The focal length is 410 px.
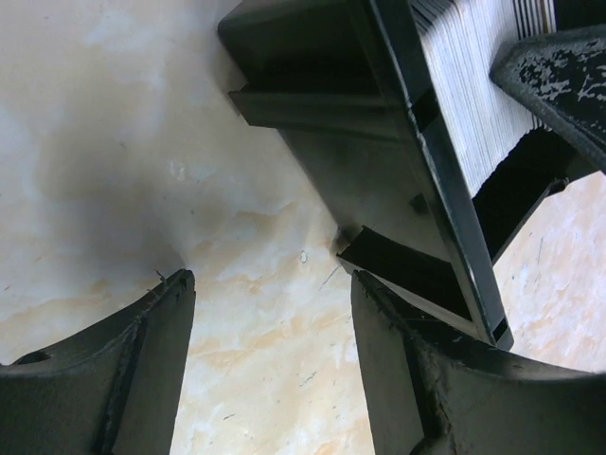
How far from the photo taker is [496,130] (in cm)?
12.6

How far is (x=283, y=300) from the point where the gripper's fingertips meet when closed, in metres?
0.040

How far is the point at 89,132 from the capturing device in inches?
4.72

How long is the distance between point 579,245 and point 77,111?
1.408 feet

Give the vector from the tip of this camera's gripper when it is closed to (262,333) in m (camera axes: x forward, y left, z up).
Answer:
(0.035, 0.007, -0.028)

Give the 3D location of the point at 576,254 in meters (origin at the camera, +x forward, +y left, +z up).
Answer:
(0.397, -0.253, -0.025)

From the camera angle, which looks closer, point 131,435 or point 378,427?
point 131,435

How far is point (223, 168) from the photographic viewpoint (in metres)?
0.151

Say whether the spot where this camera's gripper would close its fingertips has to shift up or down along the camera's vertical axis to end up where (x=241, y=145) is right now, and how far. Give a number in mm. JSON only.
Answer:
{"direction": "up", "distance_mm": 50}

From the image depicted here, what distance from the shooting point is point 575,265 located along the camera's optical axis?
0.403 metres

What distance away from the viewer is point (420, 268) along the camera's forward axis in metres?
0.157

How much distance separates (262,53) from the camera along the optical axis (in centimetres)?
12.1

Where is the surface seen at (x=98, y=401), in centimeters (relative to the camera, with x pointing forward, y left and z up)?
(6.7, 3.5, -3.0)

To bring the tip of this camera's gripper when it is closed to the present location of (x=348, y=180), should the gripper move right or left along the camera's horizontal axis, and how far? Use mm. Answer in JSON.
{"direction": "right", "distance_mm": 27}

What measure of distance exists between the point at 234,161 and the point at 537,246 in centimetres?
28.4

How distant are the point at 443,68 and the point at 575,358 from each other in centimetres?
50.4

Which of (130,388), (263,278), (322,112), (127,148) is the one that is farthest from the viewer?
(263,278)

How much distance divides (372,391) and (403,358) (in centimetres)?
3.3

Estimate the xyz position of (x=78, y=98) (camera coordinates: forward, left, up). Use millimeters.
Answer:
(116, 67, 38)

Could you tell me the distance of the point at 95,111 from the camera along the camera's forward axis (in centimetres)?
11.9

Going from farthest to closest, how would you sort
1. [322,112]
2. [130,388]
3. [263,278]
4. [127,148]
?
[263,278] > [127,148] > [322,112] > [130,388]

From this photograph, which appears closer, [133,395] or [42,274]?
[133,395]

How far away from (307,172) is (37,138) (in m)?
0.100

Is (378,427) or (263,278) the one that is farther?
(263,278)

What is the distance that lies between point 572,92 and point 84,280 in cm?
15.3

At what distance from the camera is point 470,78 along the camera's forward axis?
11.1 centimetres

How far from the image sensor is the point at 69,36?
11.1 cm
